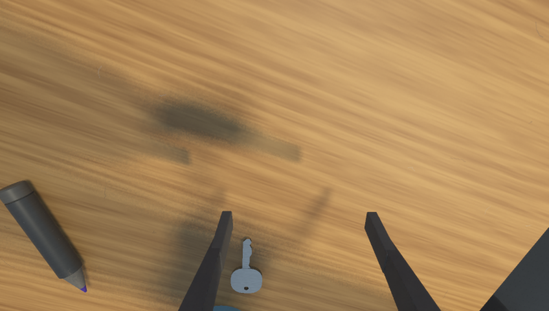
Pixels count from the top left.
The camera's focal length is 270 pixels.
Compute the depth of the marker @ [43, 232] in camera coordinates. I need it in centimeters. 19.8 cm
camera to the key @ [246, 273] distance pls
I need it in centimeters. 22.9 cm
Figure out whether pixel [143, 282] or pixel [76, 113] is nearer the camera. pixel [76, 113]
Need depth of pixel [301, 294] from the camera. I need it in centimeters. 24.2 cm
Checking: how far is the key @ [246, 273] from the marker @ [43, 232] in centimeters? 15.3 cm
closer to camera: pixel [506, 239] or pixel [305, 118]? pixel [305, 118]
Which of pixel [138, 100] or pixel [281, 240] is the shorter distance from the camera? pixel [138, 100]
